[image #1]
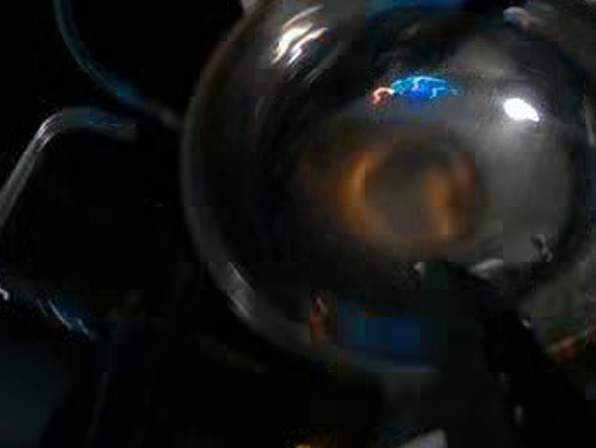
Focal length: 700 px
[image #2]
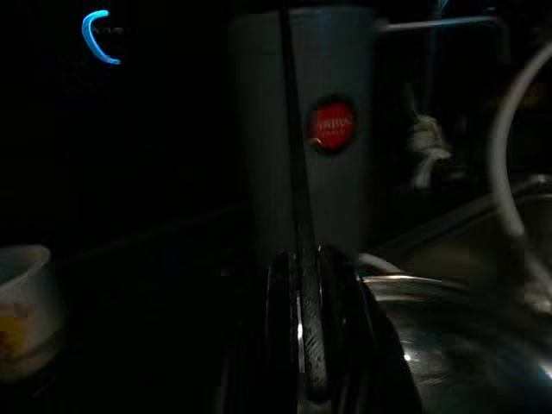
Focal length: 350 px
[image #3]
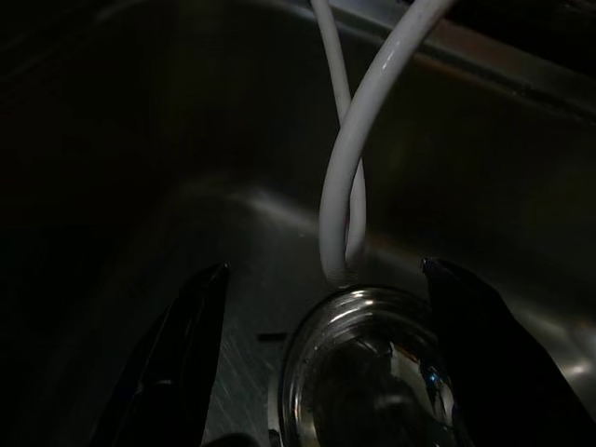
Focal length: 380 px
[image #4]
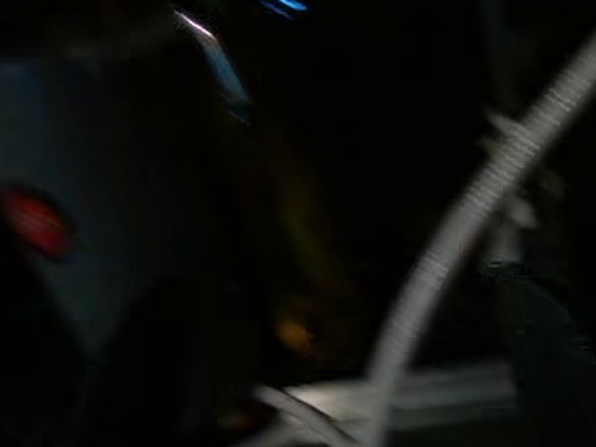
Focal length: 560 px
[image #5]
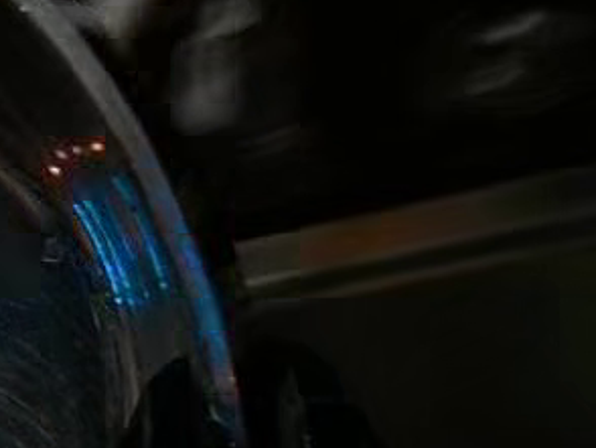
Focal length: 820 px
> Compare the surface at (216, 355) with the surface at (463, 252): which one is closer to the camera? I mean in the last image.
The surface at (216, 355).
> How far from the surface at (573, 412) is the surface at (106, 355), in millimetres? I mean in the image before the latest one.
64 millimetres.
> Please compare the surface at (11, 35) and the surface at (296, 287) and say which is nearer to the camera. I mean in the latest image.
The surface at (11, 35).
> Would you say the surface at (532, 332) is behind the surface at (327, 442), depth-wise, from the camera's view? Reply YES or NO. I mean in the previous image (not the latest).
NO.
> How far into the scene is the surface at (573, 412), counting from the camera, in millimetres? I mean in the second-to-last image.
76 millimetres.
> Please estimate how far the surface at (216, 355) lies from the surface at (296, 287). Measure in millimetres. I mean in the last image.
250 millimetres.
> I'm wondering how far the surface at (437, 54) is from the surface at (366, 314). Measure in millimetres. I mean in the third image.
202 millimetres.
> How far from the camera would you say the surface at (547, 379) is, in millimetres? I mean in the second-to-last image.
83 millimetres.
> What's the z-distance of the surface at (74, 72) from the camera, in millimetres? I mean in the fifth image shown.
86 millimetres.
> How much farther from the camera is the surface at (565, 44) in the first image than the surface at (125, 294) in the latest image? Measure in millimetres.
117 millimetres.
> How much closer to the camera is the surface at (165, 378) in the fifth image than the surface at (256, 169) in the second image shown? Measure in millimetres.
217 millimetres.
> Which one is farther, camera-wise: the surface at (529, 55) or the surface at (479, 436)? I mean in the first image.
The surface at (529, 55).
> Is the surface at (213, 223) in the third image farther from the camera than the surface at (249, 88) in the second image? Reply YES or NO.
YES.
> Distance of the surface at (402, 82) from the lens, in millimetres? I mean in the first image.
239 millimetres.
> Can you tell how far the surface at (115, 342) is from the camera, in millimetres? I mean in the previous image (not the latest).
80 millimetres.
